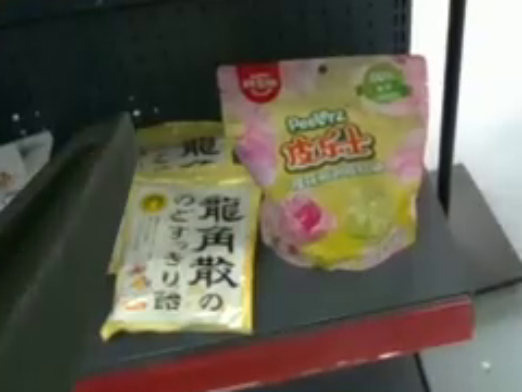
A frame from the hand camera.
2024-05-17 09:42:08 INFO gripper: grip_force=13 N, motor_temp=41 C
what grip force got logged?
The logged grip force was 13 N.

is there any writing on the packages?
Yes, the packages have large printed characters on the front.

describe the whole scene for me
A dark store-style shelf with a perforated back panel and a red strip along its front holds a few colorful packages. Two similar yellow and white packets are stacked one behind the other, next to a pink and yellow pouch standing upright. A dark, blurry shape blocks part of the left side, and a bright area is visible on the right.

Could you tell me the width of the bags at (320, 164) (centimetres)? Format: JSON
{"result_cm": 16.1}

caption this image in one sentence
Several packaged bags, mostly yellow and pink with Asian-language text, sit on a dark shelf with a red front edge.

